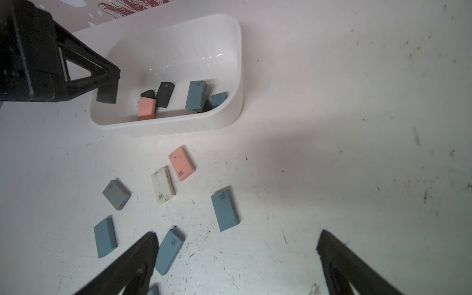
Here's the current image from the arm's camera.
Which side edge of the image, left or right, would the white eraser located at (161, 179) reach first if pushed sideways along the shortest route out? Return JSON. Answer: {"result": "left"}
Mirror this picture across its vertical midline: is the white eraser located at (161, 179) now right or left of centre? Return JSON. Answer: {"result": "right"}
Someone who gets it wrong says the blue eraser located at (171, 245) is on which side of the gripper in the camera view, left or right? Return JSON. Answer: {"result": "right"}
